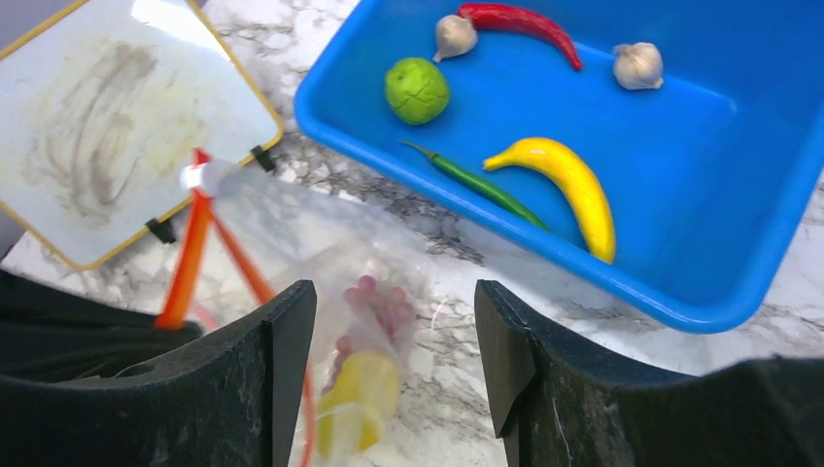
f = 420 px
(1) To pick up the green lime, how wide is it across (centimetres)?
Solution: About 6.4 centimetres
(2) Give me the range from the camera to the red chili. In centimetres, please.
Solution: About 47.9 centimetres
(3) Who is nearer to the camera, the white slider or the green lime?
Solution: The white slider
